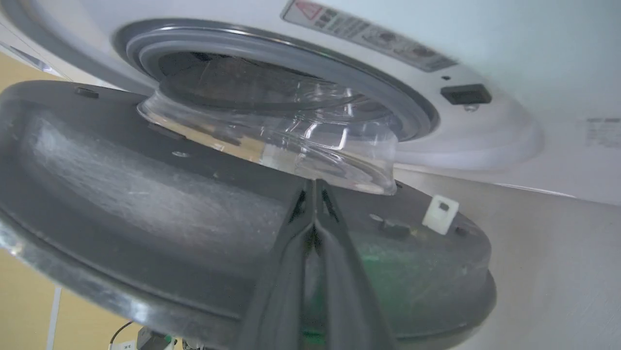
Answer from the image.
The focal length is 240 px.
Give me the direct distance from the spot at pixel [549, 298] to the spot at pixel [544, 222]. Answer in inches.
5.4 inches
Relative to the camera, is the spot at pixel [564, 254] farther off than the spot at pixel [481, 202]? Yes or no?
No
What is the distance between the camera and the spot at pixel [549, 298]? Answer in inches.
16.2 inches
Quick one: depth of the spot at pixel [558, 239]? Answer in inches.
16.4 inches
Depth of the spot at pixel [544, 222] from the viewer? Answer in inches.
17.2 inches
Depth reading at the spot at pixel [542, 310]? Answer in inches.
16.4 inches
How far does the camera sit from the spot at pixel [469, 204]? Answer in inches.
21.1 inches
